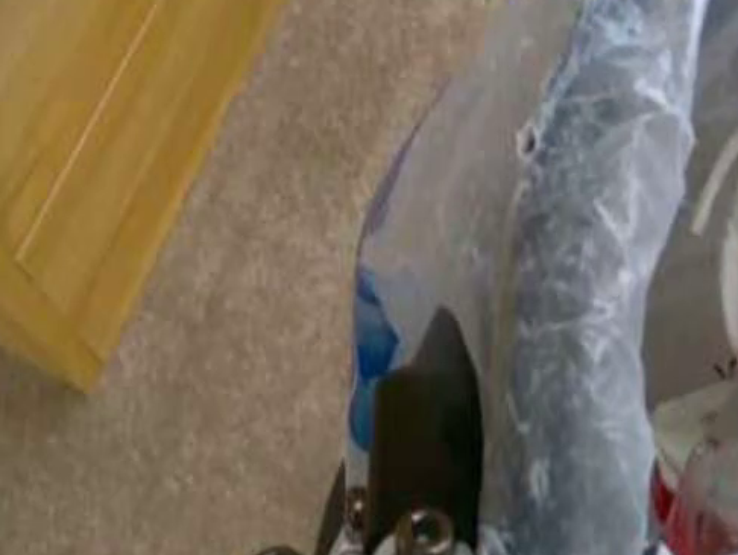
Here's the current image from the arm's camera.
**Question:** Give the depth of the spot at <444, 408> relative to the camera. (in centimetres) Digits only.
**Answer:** 11.3

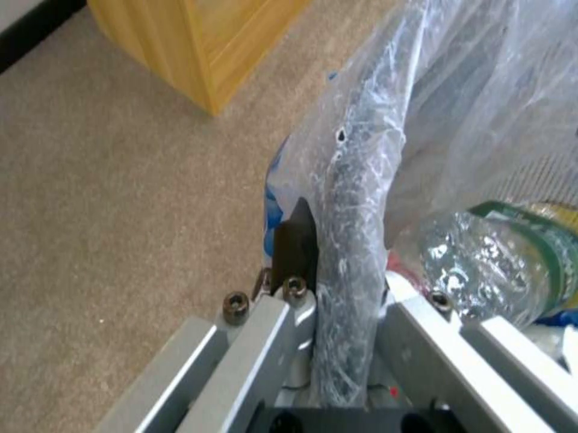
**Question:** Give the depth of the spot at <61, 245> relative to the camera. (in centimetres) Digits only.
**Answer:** 51.4

